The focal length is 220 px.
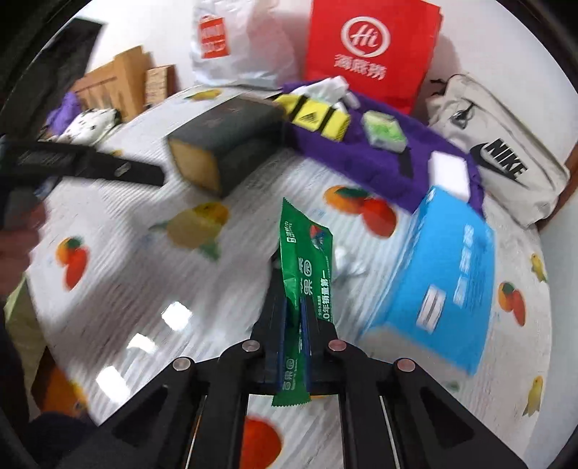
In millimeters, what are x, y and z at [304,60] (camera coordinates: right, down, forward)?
(23, -402, 359)

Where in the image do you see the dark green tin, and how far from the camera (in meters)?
(224, 144), 0.172 meters

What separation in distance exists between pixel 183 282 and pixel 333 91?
13.90 inches

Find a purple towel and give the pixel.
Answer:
[379,159]

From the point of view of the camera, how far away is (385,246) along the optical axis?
0.204 meters

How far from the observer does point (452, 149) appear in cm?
28.5

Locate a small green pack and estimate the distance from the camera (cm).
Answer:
(385, 132), 26.9 cm

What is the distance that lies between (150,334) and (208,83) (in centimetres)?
51.5

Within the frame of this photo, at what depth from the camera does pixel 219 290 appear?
0.166m

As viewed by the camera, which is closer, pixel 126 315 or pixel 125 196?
pixel 126 315

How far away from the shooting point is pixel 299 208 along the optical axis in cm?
21.7

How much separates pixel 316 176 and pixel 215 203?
0.375 feet

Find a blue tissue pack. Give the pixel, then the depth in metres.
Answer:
[444, 278], 0.123 metres

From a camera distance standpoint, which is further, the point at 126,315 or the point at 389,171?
the point at 389,171

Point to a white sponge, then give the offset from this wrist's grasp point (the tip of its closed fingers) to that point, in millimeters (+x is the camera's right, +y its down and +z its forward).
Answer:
(450, 173), offset (197, -128, 90)

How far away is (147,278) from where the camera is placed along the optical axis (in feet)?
0.535

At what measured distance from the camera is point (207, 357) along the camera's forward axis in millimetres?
138

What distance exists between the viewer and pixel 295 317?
0.107 metres

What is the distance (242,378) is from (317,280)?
0.078m

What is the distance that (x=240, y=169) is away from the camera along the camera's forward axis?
20.9cm

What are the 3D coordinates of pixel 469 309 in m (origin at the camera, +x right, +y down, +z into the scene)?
(0.119, 0.043, 0.111)

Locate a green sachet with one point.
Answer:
[303, 274]
